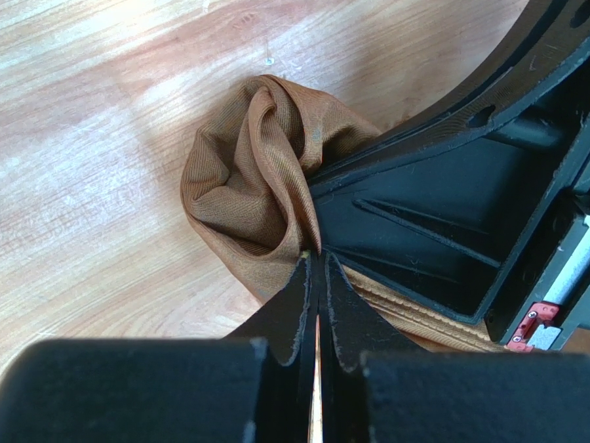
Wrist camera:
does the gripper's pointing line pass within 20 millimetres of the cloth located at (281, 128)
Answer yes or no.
no
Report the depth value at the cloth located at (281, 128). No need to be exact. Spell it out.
one hundred forty-two millimetres
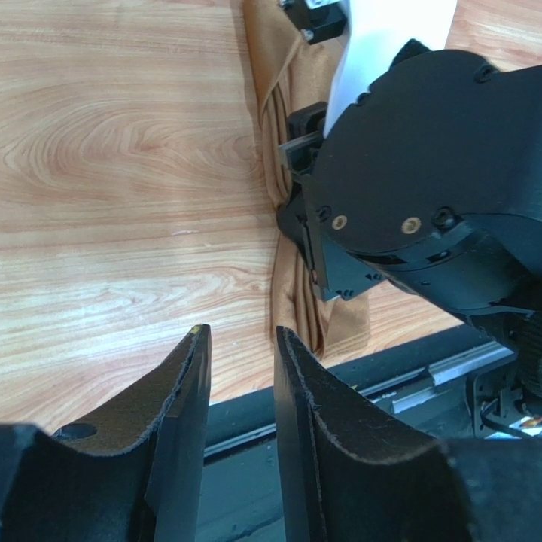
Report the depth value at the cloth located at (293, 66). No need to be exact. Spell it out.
three hundred twenty-six millimetres
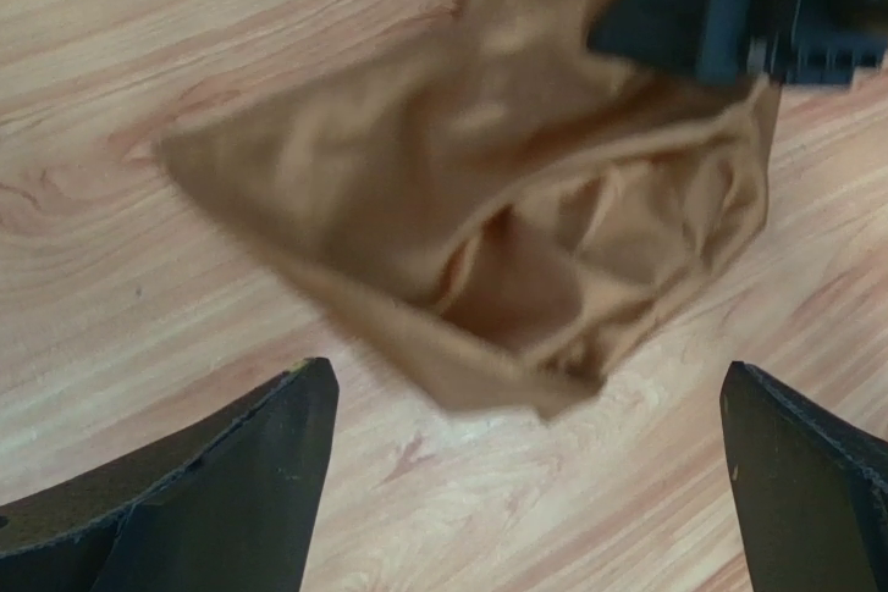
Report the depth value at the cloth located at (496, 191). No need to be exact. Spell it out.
three hundred forty-three millimetres
